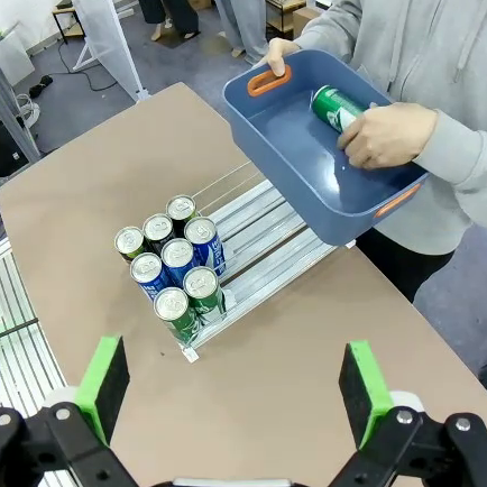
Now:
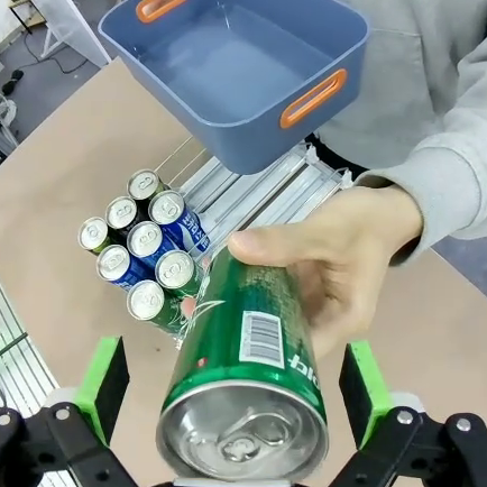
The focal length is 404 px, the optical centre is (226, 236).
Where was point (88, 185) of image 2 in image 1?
[120, 199]
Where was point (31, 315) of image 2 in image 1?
[47, 305]
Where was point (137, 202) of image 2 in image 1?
[173, 221]
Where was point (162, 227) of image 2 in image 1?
[194, 245]
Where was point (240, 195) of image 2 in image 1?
[257, 234]
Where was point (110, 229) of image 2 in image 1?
[145, 239]
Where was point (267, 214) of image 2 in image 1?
[277, 255]
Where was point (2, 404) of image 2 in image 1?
out of view
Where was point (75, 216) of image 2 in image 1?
[108, 222]
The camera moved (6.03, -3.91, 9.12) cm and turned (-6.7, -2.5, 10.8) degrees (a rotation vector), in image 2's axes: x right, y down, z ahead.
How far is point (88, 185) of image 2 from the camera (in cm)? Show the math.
In image 1: (120, 199)
Lens distortion: too large to triangulate
Depth ≈ 78.2 cm
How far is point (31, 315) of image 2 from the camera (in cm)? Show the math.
In image 1: (47, 305)
Lens distortion: too large to triangulate
Depth ≈ 70.2 cm
